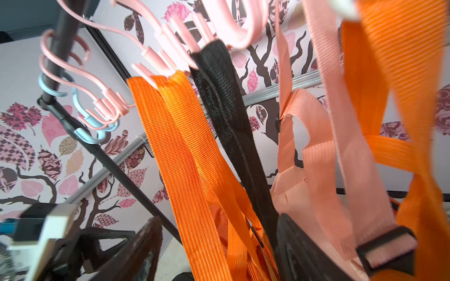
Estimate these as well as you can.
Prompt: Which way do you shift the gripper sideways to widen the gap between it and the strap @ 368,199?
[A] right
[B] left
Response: B

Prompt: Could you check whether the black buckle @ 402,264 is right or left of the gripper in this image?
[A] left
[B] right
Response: B

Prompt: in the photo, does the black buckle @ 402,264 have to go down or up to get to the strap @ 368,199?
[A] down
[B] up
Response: B

